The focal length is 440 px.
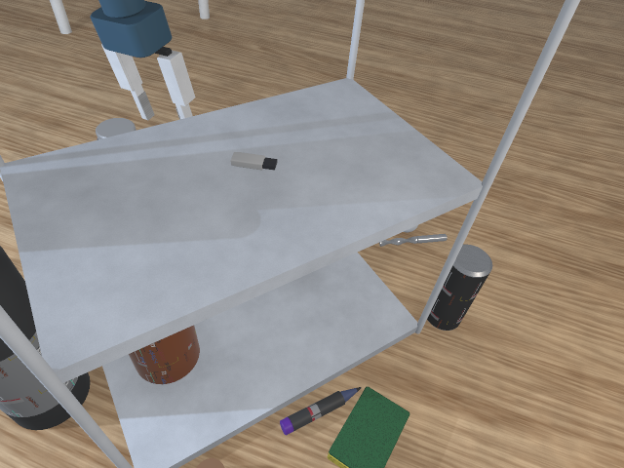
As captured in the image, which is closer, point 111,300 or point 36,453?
point 111,300

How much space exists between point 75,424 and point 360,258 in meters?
0.434

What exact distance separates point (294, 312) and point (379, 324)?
0.119 m

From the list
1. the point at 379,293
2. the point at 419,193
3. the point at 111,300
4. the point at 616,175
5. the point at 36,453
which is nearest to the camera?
the point at 111,300

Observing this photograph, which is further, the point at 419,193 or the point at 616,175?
the point at 616,175

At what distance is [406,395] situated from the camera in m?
0.560

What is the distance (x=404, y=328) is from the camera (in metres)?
0.608

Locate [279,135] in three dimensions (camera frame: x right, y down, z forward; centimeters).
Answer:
(-3.4, -10.3, 45.8)

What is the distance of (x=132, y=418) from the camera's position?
503 mm

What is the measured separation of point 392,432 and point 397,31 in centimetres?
119.4

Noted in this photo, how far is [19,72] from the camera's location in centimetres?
102.8

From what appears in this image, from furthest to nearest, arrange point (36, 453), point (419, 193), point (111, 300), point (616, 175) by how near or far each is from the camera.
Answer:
1. point (616, 175)
2. point (36, 453)
3. point (419, 193)
4. point (111, 300)

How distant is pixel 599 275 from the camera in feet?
2.359

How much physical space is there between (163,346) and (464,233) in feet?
1.126

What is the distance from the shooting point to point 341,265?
2.220 feet

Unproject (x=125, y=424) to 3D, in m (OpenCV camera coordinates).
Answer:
(-0.212, 0.217, 0.498)

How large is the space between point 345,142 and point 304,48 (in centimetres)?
86.8

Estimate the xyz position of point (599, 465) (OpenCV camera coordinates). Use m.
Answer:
(0.339, 0.273, 0.517)

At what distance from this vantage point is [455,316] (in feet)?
1.957

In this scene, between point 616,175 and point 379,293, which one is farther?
point 616,175

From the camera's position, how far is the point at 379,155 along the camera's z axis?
1.461ft

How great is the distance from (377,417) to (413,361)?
10.9 centimetres

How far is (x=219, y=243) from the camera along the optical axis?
0.352 metres
